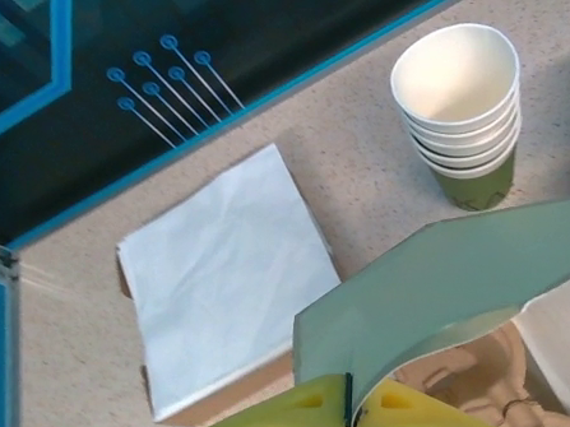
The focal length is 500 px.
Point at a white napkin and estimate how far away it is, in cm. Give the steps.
Position in the image: (222, 272)
Opposite edges: (139, 325), (317, 227)
Apparent span = sqrt((317 - 139)^2 + (325 - 227)^2) = 203 px
True span ≈ 20.5 cm
Depth = focal length * true span / apparent span = 500 * 20.5 / 203 = 50.5 cm
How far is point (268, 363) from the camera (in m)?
0.435
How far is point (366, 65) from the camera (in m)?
0.610
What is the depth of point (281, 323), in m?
0.437
